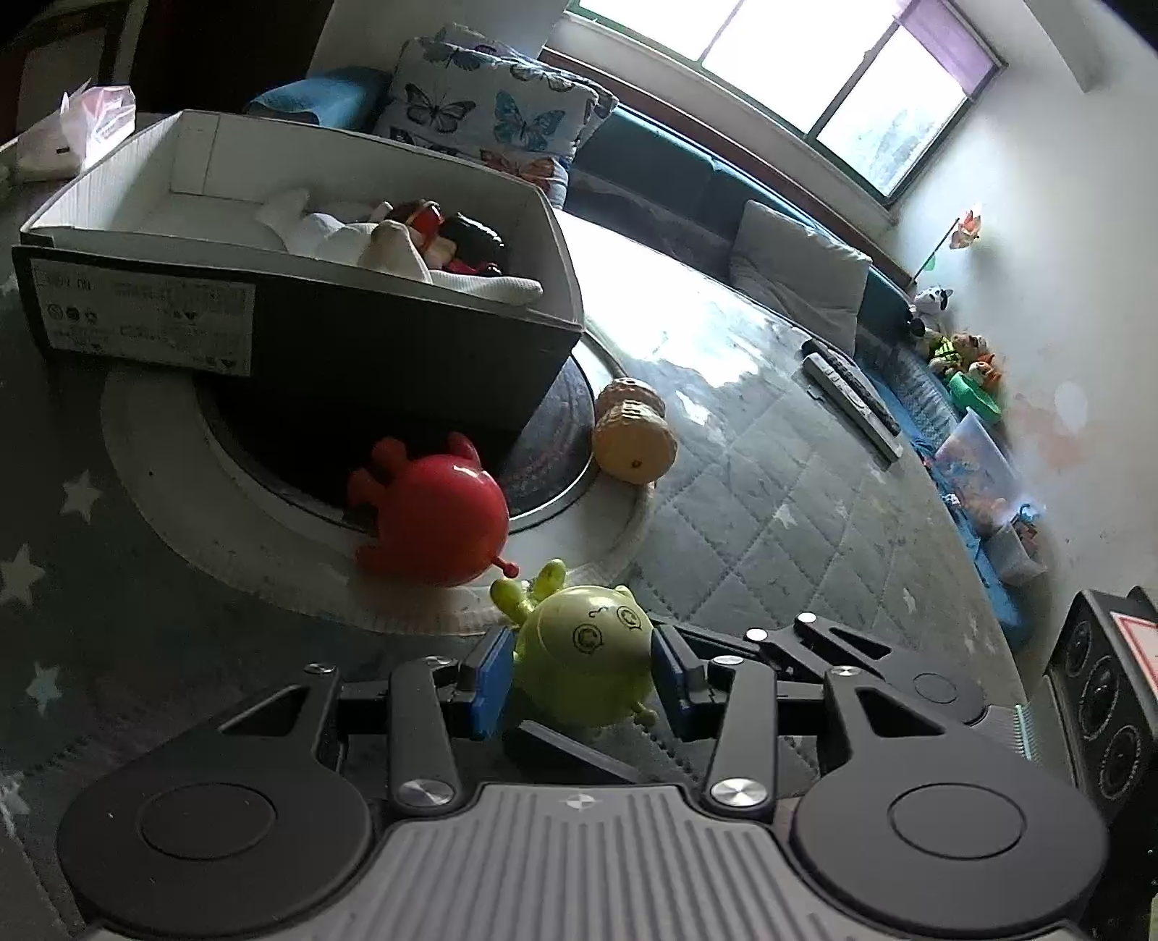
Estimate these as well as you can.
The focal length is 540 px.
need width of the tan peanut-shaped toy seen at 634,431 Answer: 4.2 cm
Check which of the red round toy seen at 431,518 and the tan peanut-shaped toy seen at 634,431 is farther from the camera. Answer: The tan peanut-shaped toy
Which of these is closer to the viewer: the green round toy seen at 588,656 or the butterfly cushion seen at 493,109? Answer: The green round toy
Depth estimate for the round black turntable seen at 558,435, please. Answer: 29.5 cm
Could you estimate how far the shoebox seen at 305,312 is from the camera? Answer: 18.3 cm
